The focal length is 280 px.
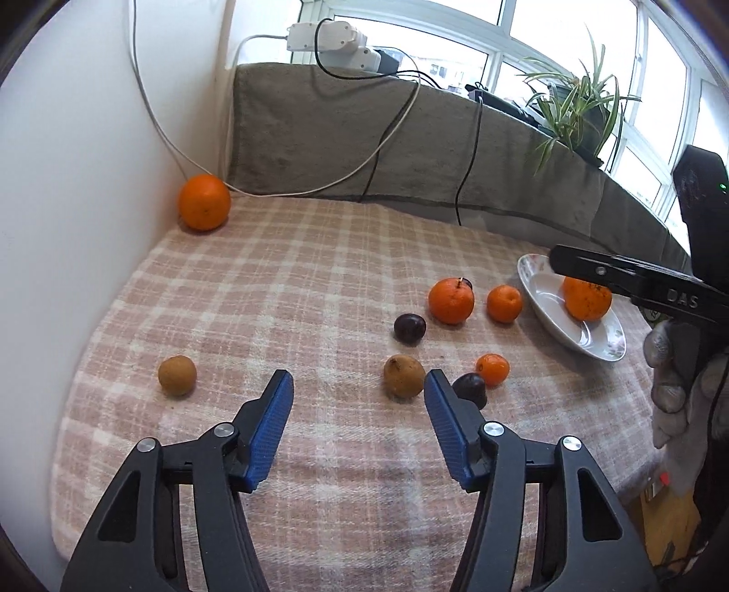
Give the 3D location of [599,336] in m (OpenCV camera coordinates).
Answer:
(0.297, 0.042, 0.250)

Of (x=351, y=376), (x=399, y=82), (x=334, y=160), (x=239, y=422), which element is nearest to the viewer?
(x=239, y=422)

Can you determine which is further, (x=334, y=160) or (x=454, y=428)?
(x=334, y=160)

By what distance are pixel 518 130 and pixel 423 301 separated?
32.1cm

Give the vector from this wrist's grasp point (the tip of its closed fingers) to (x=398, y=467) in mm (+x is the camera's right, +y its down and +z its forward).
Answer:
(23, 60, 9)

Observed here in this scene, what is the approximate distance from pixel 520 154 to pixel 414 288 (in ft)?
0.998

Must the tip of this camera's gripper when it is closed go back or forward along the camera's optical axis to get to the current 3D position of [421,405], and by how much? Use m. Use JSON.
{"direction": "forward", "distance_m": 0.045}

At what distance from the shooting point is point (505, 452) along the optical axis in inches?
2.41

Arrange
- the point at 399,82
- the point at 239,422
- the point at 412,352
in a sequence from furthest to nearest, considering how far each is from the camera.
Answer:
the point at 399,82 → the point at 412,352 → the point at 239,422

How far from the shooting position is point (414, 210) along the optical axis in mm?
410

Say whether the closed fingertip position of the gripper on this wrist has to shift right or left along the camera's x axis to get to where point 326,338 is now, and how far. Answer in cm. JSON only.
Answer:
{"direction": "left", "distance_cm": 2.4}

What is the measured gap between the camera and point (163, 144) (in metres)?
0.211

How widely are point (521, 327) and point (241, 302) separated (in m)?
0.269

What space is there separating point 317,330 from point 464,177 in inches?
13.01

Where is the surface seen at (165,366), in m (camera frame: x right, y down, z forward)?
(-0.117, 0.038, 0.137)

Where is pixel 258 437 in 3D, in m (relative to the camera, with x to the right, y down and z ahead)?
(-0.029, 0.039, 0.071)

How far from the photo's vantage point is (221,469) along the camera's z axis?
5.6 centimetres

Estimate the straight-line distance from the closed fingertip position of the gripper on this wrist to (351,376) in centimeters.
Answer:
5.4

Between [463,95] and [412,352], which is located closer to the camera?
[412,352]

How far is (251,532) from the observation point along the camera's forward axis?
98 millimetres

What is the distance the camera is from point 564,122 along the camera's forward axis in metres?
0.226

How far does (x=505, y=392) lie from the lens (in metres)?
0.190

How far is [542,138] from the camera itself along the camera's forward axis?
315 millimetres

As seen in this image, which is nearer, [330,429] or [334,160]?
[330,429]

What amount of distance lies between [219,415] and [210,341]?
59 mm

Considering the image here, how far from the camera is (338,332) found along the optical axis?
0.690 feet

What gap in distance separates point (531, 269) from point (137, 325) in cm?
41.5
